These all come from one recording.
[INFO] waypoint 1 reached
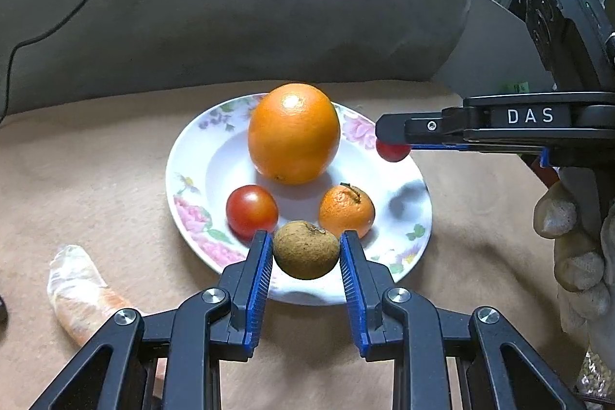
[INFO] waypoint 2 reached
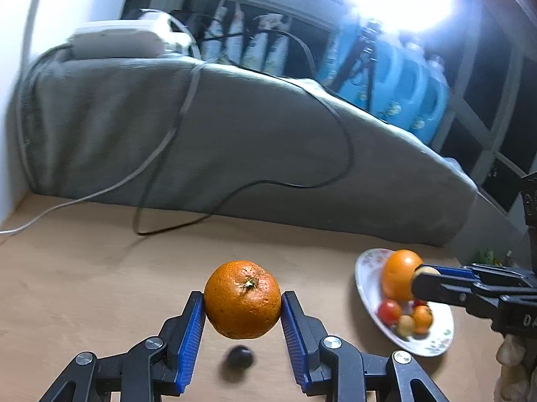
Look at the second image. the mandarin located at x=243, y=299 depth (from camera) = 4 inches.
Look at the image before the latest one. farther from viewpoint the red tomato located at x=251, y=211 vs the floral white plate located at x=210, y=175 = The floral white plate.
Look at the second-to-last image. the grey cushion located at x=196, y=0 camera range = 9 inches.
